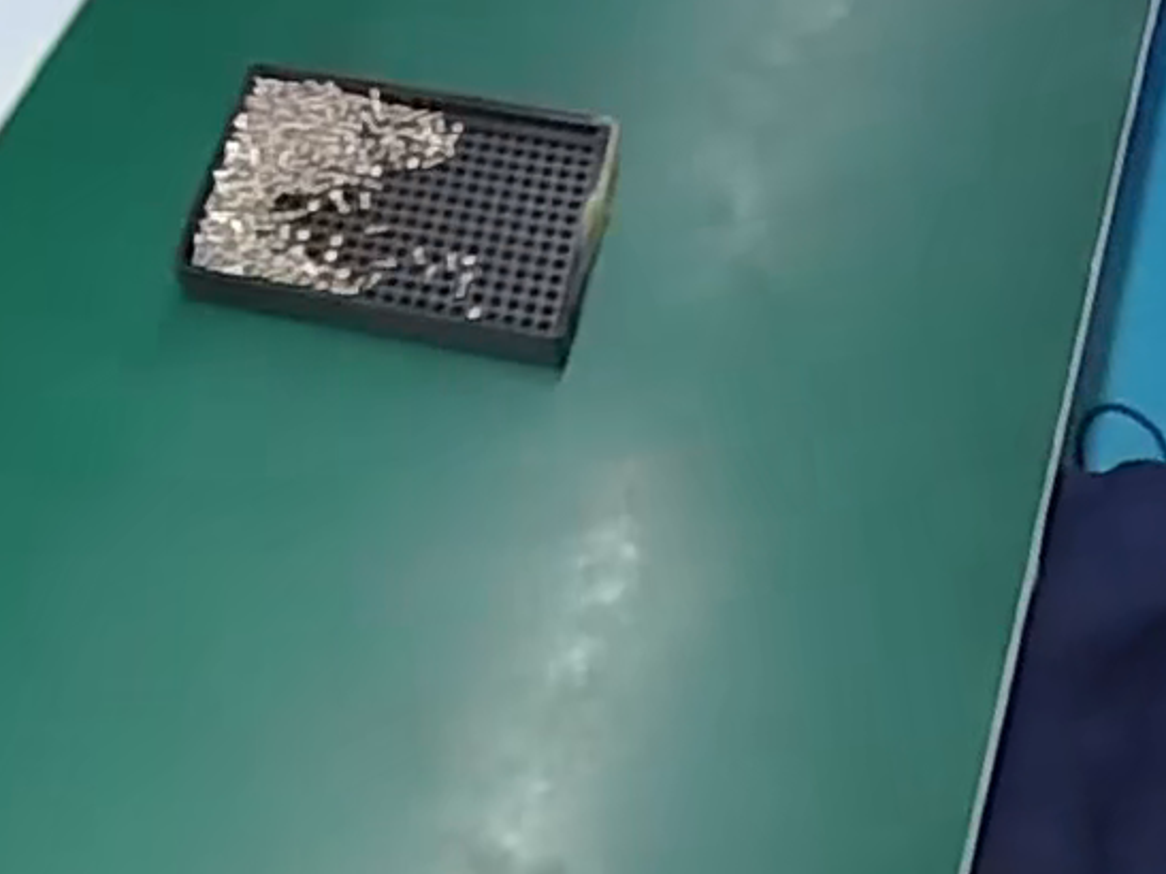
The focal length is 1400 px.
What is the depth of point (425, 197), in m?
0.49
